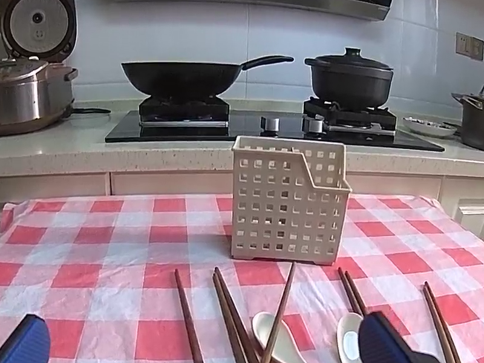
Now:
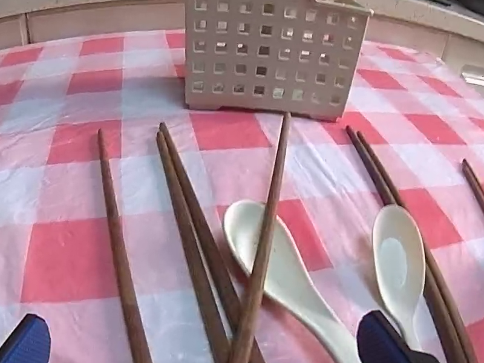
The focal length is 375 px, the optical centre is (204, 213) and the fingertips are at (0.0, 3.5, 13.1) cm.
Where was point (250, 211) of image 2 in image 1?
[267, 318]
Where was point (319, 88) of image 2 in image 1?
[319, 243]
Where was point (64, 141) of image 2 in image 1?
[152, 274]
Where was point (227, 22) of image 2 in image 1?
[259, 203]
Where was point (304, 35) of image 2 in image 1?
[307, 210]
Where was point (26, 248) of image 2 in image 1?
[136, 333]
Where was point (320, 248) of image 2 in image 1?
[309, 339]
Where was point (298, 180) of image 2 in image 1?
[300, 303]
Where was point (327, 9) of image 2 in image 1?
[321, 192]
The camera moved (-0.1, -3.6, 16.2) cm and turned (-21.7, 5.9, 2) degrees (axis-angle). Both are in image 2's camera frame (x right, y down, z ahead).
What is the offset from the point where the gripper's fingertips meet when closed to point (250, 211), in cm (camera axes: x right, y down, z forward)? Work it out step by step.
Match in image 1: (267, 318)
Lens distortion: too large to triangulate
Depth by eye ≈ 20.2 cm
Right of the camera = (x - centre x) * depth / focal length = (250 - 204) * 20.2 / 375 = 2.5 cm
Down from the camera = (y - centre y) * depth / focal length = (211 - 213) * 20.2 / 375 = -0.1 cm
Offset = (right, down, depth) - fingertips = (2.5, -0.1, 20.2) - (0.0, 3.5, 13.1) = (2.5, -3.6, 7.1) cm
Would the fingertips close on that exact spot? no
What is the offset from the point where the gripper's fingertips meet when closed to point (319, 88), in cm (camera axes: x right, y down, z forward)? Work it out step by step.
Match in image 1: (319, 243)
Lens distortion: too large to triangulate
Depth by eye ≈ 29.2 cm
Right of the camera ≈ 9.6 cm
Down from the camera ≈ -10.5 cm
Offset = (right, down, depth) - fingertips = (9.6, -10.5, 29.2) - (0.0, 3.5, 13.1) = (9.6, -14.0, 16.1) cm
Would the fingertips close on that exact spot? no
